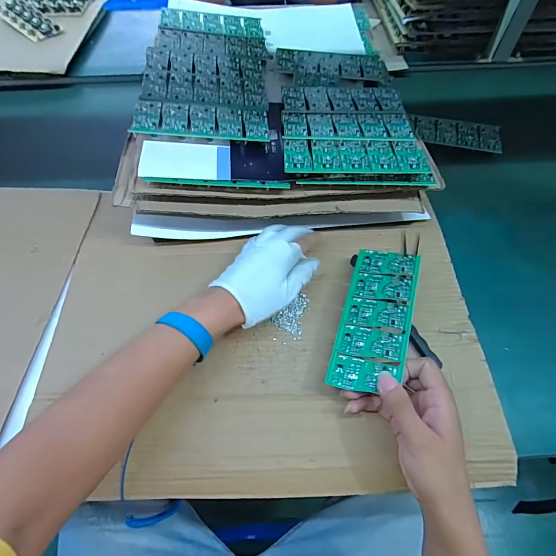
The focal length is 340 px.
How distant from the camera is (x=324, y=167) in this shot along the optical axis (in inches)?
16.74

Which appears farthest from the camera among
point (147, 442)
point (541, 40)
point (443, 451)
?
point (541, 40)

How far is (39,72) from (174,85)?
0.406 metres

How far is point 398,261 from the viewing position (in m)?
0.415

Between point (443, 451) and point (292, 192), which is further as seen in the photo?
point (292, 192)

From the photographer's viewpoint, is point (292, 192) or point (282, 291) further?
point (292, 192)

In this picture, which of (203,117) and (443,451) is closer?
(443,451)

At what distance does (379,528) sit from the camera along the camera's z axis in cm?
46.6

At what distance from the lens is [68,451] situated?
25.9 cm

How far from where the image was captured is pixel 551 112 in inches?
23.66

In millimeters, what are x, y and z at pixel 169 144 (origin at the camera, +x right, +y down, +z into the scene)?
(-141, -174, 448)

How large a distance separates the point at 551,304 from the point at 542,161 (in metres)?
0.248

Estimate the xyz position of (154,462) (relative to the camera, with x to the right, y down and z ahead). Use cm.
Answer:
(-12.4, 18.6, 34.4)

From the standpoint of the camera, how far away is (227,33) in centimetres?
60.0

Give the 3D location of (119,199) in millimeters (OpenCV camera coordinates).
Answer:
(-196, -96, 424)

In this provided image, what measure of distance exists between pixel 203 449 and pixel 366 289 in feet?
0.816

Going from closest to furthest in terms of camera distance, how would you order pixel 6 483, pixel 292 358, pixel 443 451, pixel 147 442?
pixel 6 483 < pixel 443 451 < pixel 147 442 < pixel 292 358

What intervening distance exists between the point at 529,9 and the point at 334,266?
65.6 centimetres

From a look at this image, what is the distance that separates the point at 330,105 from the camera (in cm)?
50.6

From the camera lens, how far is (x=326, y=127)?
470 millimetres

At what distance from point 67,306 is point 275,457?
31.0 centimetres

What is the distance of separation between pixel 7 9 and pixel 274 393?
107.9cm

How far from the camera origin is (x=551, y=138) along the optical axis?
56.9cm
